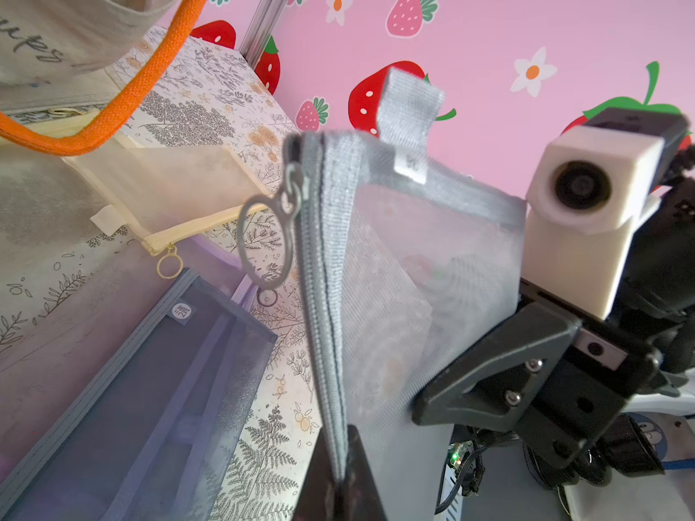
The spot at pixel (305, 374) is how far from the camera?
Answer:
It's about 33.6cm away.
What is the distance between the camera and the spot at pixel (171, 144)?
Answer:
About 38.6cm from the camera.
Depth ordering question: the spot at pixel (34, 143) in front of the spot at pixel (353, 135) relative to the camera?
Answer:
No
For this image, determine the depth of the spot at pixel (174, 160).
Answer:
The depth is 37.1cm.
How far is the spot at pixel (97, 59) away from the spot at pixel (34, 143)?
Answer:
I'd say 7.1cm.
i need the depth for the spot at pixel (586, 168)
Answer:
It's about 11.7cm away.
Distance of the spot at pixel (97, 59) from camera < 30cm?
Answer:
Yes
